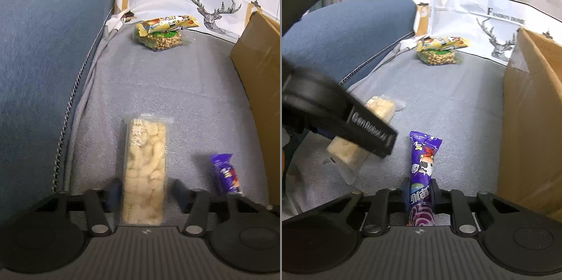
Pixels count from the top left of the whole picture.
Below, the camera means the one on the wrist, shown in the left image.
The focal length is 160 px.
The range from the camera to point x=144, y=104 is 210 mm.
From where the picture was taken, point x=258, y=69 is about 194 mm away.
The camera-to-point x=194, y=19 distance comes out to 229 mm.
